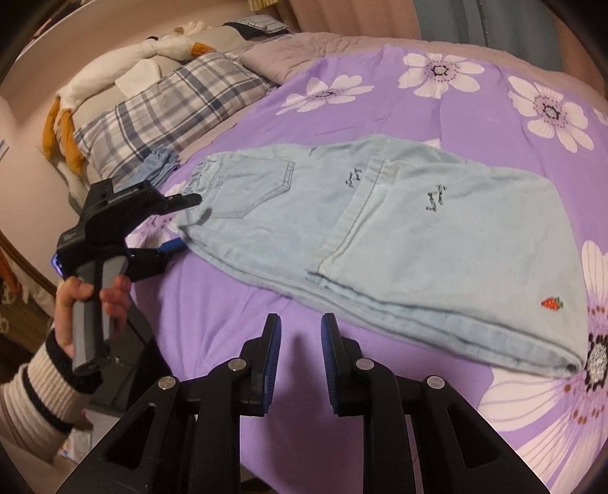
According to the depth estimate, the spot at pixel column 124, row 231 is 184 mm from the camera.
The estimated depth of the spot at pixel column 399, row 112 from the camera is 332 mm.
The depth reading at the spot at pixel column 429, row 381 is 64 mm.
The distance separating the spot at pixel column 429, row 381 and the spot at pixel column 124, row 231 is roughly 264 mm.
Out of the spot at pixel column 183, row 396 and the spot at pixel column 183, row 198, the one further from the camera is the spot at pixel column 183, row 198.
